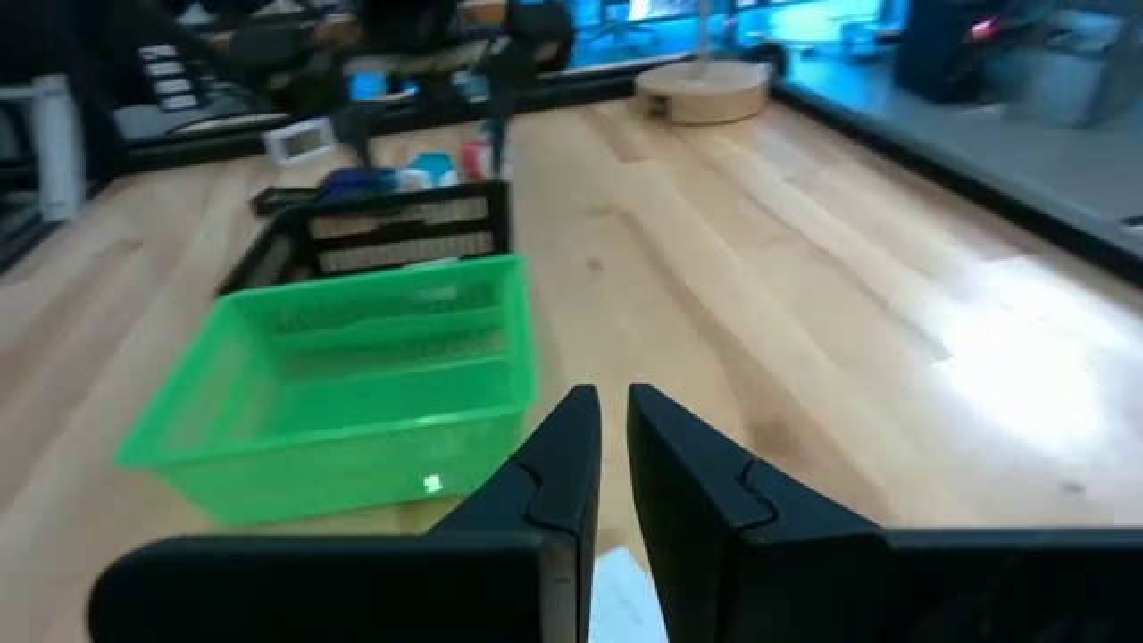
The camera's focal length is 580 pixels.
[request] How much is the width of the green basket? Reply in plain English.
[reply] It's about 15.4 cm across.
